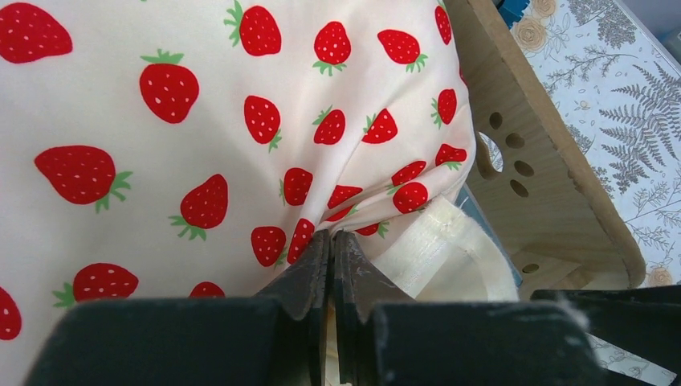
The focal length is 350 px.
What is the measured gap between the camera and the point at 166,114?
104mm

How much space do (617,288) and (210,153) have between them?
8.24 inches

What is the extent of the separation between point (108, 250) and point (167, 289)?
0.071 ft

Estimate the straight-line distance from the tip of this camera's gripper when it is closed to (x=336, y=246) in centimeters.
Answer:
2.8

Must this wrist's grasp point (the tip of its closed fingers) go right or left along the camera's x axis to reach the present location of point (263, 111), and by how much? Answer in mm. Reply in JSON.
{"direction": "left", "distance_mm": 26}

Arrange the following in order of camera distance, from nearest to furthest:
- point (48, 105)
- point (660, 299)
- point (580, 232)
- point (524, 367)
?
point (524, 367) → point (48, 105) → point (660, 299) → point (580, 232)

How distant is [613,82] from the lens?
14.33 inches

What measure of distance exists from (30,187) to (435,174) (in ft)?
0.46

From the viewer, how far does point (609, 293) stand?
149mm

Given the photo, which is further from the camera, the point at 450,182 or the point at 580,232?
the point at 580,232

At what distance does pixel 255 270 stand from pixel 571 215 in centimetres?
16.6

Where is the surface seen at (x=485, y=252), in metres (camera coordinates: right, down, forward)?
(0.057, 0.022, 0.137)

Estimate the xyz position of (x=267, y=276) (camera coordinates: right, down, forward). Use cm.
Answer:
(-2.9, 3.1, 13.3)

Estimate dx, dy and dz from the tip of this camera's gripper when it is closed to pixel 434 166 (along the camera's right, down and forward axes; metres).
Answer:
(0.044, -0.032, 0.007)

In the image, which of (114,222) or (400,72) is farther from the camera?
(400,72)

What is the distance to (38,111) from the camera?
91 mm

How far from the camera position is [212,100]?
110 mm

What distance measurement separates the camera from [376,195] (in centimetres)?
14.2

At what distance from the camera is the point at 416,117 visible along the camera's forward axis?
148 mm

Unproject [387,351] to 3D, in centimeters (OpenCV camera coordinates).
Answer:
(0.4, 1.4, 3.1)

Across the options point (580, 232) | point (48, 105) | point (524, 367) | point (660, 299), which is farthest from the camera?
point (580, 232)

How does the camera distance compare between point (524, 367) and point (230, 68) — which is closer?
point (524, 367)

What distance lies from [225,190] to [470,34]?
15.2cm

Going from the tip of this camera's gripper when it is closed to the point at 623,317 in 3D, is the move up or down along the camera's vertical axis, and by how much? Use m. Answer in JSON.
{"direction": "down", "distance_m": 0.033}

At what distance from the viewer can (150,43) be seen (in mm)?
99

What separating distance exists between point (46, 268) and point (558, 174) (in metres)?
0.21

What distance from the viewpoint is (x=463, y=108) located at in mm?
164
